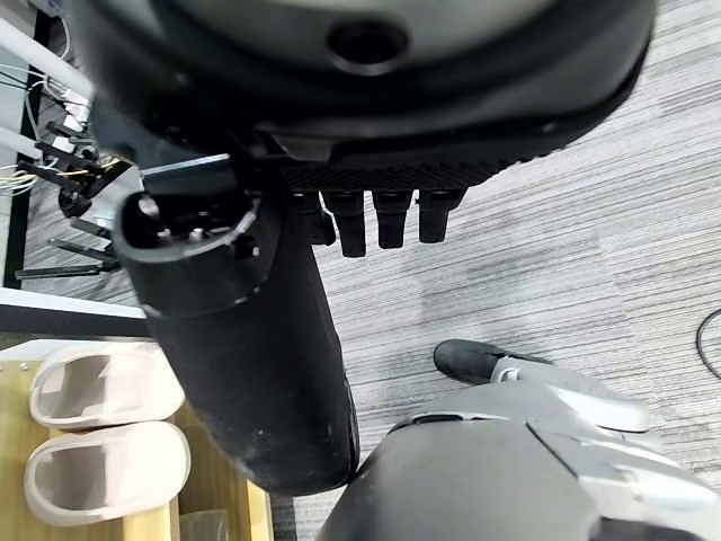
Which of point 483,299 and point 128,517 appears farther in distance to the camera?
point 483,299

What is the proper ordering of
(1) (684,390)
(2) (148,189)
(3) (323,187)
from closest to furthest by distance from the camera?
(2) (148,189) < (3) (323,187) < (1) (684,390)

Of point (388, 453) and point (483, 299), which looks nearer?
point (388, 453)

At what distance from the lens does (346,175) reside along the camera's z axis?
73 millimetres

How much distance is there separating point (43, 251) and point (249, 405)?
1.336 metres

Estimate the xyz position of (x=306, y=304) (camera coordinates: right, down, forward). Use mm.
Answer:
(-12, 6, 77)

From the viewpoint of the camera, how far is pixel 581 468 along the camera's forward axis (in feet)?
0.301

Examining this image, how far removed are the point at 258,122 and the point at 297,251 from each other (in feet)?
0.086

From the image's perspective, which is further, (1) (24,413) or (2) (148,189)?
(1) (24,413)

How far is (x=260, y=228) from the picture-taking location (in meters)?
0.060

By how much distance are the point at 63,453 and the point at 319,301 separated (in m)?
0.504

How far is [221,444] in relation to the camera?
0.091 m

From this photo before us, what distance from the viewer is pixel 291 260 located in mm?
69

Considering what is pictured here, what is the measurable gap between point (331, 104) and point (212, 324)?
4.3 centimetres

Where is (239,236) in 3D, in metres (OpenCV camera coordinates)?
(-0.020, -0.007, 0.056)

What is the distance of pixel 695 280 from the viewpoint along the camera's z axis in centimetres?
51.6

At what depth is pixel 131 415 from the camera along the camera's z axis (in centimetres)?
39.3

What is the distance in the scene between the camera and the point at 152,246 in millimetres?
56

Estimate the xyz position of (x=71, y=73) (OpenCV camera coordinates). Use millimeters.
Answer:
(-756, -542, 891)

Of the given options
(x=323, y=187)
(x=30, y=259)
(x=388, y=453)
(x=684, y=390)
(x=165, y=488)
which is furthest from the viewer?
(x=30, y=259)

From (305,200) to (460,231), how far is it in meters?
0.604

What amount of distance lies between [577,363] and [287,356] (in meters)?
0.608

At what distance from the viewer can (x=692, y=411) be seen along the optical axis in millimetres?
489
